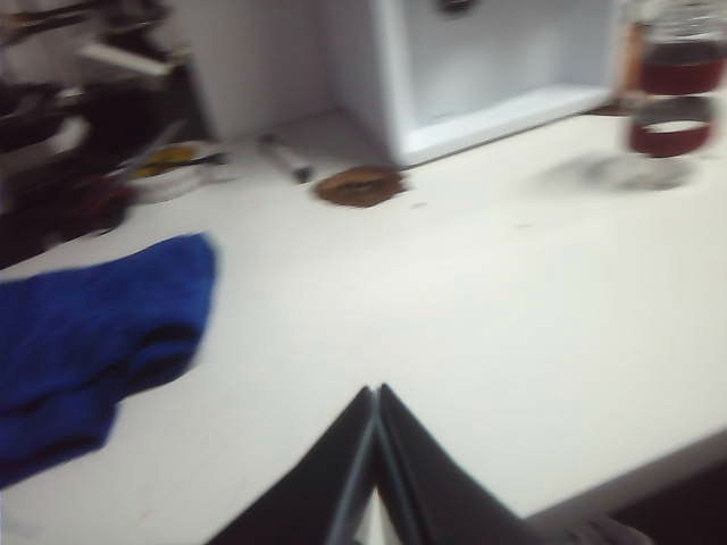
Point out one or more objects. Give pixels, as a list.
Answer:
- water bottle [670,102]
- water dispenser [489,80]

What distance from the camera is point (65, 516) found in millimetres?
286

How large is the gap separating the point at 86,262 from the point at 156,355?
236 mm

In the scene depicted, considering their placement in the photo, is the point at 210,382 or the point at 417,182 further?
the point at 417,182

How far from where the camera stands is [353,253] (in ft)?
1.41

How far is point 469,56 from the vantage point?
0.53m

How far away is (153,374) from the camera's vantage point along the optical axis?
34.7 centimetres

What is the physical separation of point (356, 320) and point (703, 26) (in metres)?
0.31

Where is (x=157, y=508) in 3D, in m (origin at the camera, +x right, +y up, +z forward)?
(-0.117, -0.126, 0.279)

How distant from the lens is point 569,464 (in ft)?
0.82

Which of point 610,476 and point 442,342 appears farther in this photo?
point 442,342

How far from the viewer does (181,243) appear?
44.3cm

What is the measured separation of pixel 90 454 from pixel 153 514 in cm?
7.1

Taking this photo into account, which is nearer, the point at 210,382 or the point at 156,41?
the point at 210,382

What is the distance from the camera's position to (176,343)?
34.0 cm

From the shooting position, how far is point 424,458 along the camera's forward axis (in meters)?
0.08

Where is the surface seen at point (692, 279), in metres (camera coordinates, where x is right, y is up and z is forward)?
(0.201, -0.003, 0.327)

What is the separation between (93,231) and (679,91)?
1.825 ft
